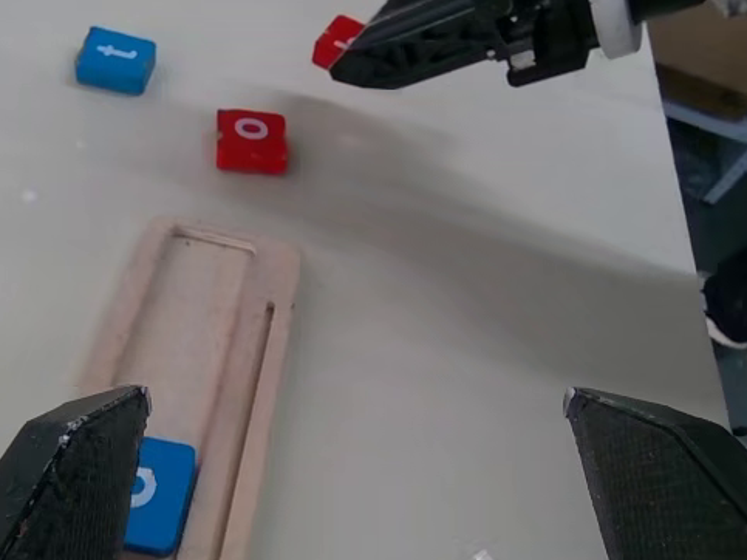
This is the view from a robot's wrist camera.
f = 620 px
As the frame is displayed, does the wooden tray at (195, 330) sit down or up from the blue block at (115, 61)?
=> down
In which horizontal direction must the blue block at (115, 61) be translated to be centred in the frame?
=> right
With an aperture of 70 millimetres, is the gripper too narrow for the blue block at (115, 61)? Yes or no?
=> No
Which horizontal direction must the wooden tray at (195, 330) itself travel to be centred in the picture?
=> right
